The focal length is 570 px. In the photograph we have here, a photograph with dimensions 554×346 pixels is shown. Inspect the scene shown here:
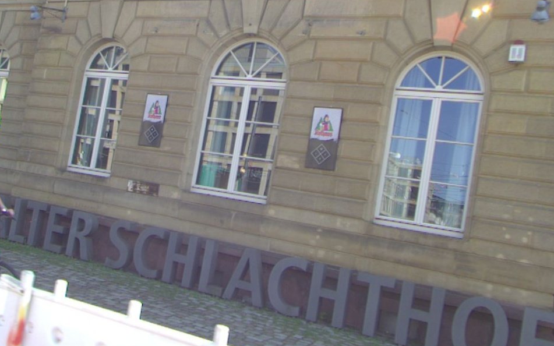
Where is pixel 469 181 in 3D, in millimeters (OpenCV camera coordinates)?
(2853, 123, 9093)

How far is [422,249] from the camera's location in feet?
29.4

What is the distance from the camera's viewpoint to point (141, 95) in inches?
440

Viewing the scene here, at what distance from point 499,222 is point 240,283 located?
3.94m

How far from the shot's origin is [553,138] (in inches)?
336

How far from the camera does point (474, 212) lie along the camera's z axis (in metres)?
8.78

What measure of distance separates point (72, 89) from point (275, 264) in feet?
19.3

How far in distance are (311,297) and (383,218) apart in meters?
1.75

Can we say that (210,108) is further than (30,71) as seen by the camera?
No

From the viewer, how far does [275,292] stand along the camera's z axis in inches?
357

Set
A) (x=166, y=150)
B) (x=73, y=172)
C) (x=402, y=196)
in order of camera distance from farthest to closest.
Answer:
(x=73, y=172), (x=166, y=150), (x=402, y=196)

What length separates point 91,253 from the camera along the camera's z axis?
10.7 m

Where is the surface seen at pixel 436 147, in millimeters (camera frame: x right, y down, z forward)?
(2437, -377, 9391)

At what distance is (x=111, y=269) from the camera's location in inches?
402

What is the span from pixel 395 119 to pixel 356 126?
77cm

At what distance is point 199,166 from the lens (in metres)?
11.0

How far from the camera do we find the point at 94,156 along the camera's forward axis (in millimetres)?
11787

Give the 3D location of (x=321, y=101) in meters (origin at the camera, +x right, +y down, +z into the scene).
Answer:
(0.72, -1.15, 9.82)

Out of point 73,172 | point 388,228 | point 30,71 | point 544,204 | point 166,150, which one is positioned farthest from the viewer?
point 30,71

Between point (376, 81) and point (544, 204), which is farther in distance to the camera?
point (376, 81)

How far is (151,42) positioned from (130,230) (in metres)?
3.65

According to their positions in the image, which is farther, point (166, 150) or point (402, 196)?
point (166, 150)

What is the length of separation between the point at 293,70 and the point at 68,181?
5.24 metres
